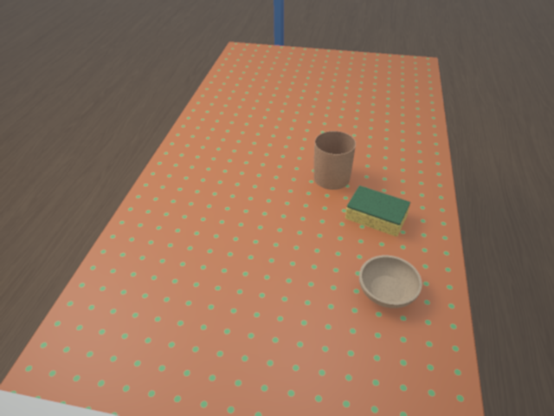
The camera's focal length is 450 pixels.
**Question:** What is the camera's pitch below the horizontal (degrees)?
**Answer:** Approximately 43°.

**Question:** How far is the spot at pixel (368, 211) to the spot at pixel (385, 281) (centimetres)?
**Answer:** Approximately 13.6 centimeters.

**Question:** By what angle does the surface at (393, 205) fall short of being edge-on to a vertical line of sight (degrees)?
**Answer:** Approximately 90°.

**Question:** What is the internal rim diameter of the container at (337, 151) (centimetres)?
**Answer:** Approximately 7.7 centimeters.

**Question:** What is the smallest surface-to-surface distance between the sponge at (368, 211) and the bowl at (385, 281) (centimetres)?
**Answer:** Approximately 7.2 centimeters.

